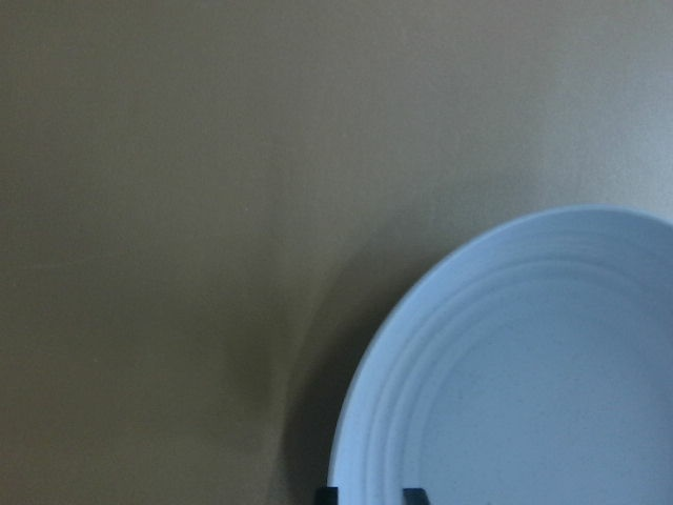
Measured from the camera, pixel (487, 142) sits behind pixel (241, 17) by 35 mm.
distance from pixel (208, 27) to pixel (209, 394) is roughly 155 mm
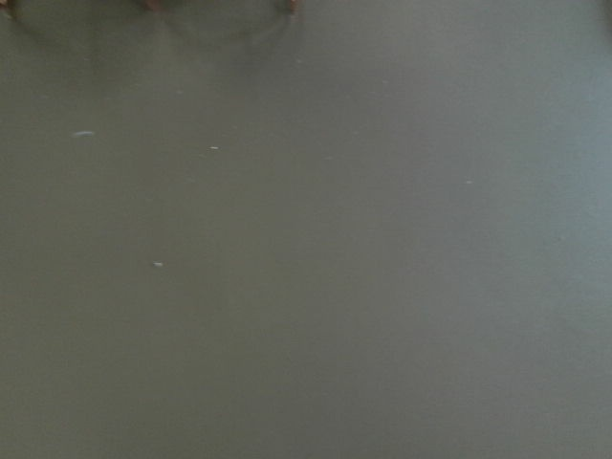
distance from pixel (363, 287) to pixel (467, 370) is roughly 84 mm
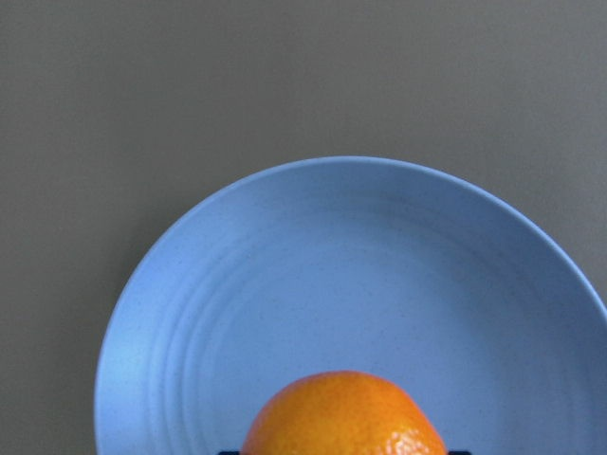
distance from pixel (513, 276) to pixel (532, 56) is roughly 103 mm
